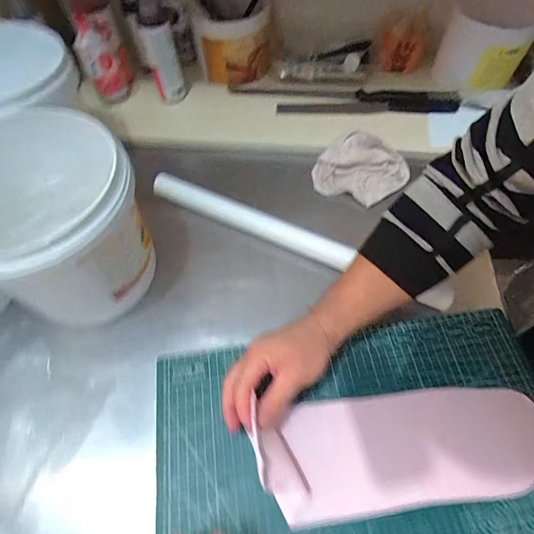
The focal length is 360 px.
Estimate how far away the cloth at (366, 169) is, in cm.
59.8
